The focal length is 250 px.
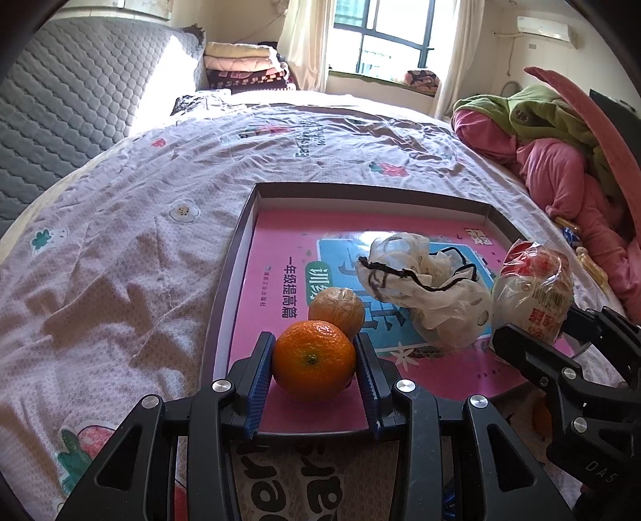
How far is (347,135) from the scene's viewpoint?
0.487 metres

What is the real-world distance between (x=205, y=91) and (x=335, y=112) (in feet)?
2.936

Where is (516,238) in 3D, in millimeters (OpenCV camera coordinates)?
(239, -44, 223)

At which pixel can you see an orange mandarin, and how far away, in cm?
[315,366], 9.6 cm

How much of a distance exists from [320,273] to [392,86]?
2.907 m

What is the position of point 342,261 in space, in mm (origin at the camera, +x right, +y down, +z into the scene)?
(21, -11, 200)

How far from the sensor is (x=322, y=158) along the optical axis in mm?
366

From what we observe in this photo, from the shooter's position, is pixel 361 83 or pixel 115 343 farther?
pixel 361 83

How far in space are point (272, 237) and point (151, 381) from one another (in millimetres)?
153

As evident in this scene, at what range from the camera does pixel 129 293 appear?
0.499 ft

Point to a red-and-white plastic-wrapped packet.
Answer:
(533,292)

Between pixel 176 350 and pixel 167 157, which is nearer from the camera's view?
pixel 176 350

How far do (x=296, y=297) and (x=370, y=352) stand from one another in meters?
0.082

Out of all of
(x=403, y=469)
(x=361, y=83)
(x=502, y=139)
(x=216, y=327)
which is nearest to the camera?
(x=403, y=469)

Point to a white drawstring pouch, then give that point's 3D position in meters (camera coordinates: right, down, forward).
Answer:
[425,288], at (0.051, 0.006, 0.108)

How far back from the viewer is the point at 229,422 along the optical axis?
6.3 centimetres

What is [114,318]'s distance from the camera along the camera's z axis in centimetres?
13.9

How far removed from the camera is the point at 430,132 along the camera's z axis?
2.209 ft

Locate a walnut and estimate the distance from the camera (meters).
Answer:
(338, 308), 0.133 meters

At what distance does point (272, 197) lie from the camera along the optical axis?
0.801 ft

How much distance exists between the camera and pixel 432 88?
78.85 inches

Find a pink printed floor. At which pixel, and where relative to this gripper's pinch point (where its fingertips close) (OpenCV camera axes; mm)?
(277, 240), offset (-35, -65, 83)
